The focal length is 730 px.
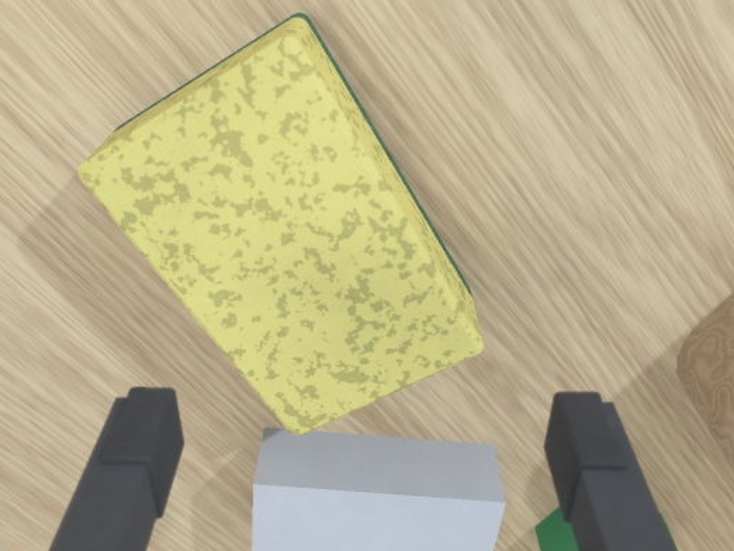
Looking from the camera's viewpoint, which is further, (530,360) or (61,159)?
(530,360)

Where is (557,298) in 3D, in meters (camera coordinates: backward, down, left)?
(-0.239, 0.008, -0.062)

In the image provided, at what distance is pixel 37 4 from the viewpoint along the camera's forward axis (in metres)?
0.20

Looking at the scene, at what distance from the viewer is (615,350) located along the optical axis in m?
0.25

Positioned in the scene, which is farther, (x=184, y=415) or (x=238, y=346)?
(x=184, y=415)

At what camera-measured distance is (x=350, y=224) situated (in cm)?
18.9

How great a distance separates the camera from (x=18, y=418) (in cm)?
26.5

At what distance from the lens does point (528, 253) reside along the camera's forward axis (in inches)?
9.11

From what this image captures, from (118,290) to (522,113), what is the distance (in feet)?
0.46

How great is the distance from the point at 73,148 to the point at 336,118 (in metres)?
0.09

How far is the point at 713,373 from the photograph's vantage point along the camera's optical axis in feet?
0.75

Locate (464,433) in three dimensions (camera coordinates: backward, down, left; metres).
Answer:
(-0.267, 0.058, -0.036)

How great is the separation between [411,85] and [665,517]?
200 millimetres

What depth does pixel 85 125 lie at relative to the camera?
21.2cm

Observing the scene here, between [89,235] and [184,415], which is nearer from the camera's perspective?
[89,235]

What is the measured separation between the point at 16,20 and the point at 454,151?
126 millimetres

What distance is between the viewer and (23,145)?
21.5 centimetres
